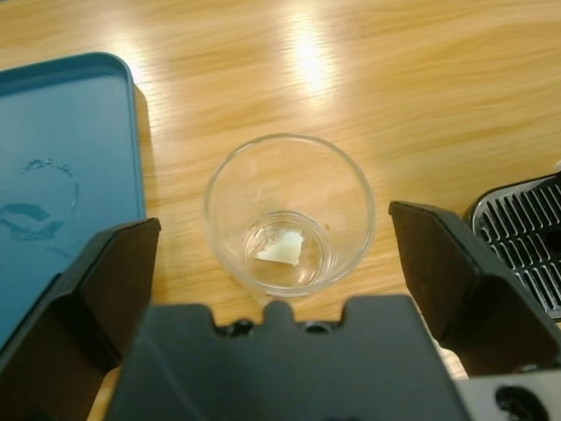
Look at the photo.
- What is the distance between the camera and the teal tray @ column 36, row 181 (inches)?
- about 8.4 in
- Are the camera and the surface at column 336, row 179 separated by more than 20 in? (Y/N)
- N
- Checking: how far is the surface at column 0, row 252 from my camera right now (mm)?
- about 193 mm
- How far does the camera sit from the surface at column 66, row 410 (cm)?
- about 6.3 cm
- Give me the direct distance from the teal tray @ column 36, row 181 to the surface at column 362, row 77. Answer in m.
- about 0.266 m
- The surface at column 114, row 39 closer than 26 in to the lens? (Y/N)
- Y
